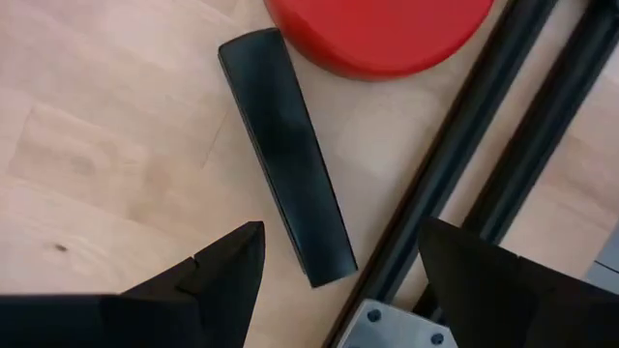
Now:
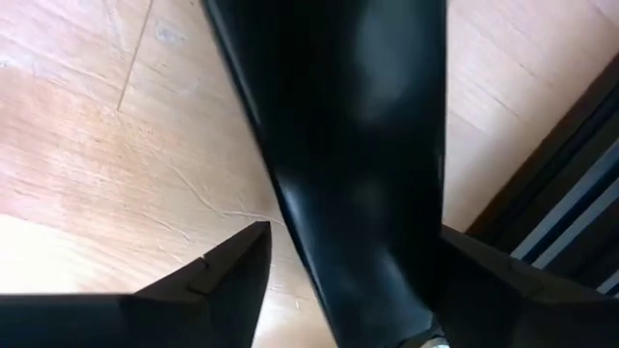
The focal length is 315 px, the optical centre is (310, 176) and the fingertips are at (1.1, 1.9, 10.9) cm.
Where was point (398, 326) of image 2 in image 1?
[340, 274]
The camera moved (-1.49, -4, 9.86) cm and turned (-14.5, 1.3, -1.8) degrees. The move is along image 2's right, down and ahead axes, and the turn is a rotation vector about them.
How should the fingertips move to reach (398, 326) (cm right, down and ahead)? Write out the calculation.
Match in image 1: (340, 274)
Lens distortion: small
With the camera's turn undone = (340, 274) rotated by (14.5, -1.3, 1.8) degrees = (330, 192)
Shift in y = 192 - 326 = -134 px
Pixels from centre = 192 - 176 = 16 px
Depth = (focal length * move down - pixels from centre * move ahead) / shift = (315 * (-4) - 16 * 9.86) / (-134) = (-1260 - 157.76) / (-134) = -1417.76 / (-134) = 10.6 cm
Right of the camera = (x - centre x) * depth / focal length = (398 - 310) * 10.6 / 315 = 3.0 cm
Down from the camera = (y - centre y) * depth / focal length = (326 - 176) * 10.6 / 315 = 5.0 cm
From the fingertips = (right, down, depth) - fingertips = (3.0, 5.0, 10.6) - (1.1, 1.9, 10.9) = (1.9, 3.1, -0.3) cm
If I closed now, would that point be between the fingertips? no
